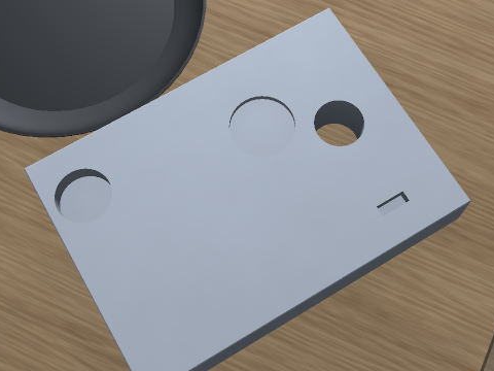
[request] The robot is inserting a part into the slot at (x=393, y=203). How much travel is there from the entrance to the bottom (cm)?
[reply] 0.6
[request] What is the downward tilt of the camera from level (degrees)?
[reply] 70
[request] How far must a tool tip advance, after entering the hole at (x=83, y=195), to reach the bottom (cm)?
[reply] 1.1
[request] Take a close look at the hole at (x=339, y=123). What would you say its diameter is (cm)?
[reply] 2.8
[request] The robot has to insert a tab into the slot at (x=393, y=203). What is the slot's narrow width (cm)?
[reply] 0.6
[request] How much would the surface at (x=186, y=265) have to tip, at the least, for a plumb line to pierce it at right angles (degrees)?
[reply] 0
